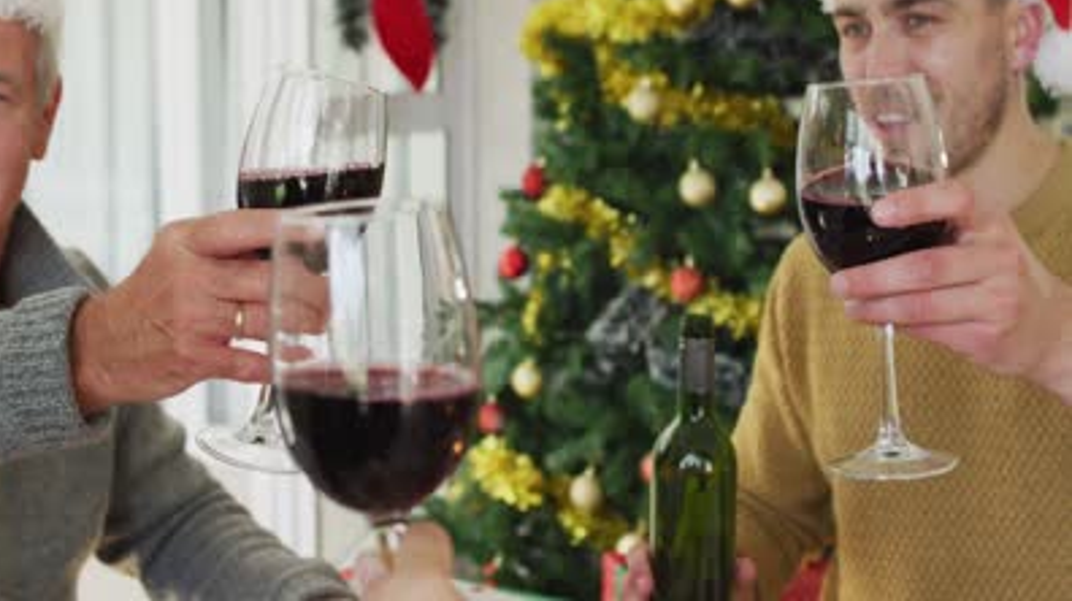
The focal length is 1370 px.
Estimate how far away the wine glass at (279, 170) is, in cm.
96.5
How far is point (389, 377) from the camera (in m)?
0.68
